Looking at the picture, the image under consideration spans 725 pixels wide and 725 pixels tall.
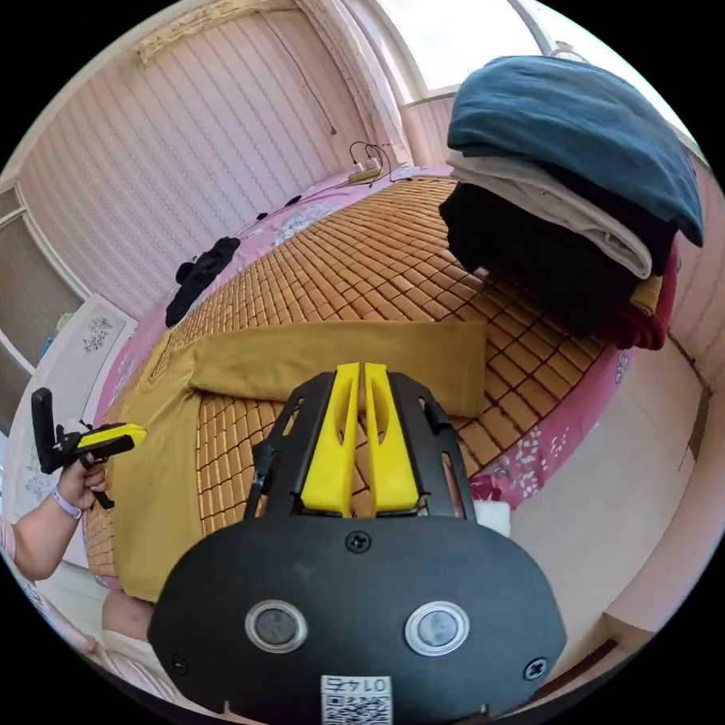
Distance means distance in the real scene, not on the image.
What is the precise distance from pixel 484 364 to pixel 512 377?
0.105 feet

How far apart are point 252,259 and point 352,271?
585 mm

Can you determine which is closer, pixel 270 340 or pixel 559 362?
pixel 559 362

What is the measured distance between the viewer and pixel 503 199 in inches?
6.80

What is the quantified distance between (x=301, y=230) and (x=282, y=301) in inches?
17.66

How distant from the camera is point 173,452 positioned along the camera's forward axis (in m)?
0.309

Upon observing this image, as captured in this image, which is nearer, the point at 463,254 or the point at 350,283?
the point at 463,254

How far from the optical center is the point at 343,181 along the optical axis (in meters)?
1.089

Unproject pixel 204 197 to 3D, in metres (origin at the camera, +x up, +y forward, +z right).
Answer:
(1.202, 1.132, -1.134)

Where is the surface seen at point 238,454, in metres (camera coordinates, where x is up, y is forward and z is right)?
(-0.120, 0.257, -0.163)

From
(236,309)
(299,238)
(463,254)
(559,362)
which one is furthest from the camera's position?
(299,238)

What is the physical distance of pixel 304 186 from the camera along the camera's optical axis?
4.657ft

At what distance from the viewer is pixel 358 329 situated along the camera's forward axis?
30.6 cm

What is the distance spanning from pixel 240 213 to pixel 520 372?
76.85 inches

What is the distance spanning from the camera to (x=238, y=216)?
53.44 inches

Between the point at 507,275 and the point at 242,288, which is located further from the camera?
the point at 242,288

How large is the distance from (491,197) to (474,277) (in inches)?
4.70

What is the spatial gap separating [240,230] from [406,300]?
1775 millimetres

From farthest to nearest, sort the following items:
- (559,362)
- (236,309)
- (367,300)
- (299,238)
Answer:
(299,238), (236,309), (367,300), (559,362)

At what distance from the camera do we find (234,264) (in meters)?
0.845

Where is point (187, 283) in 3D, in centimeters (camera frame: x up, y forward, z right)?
(36.6, 81.0, -79.3)

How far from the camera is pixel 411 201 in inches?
21.47

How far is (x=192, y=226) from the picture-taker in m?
1.223
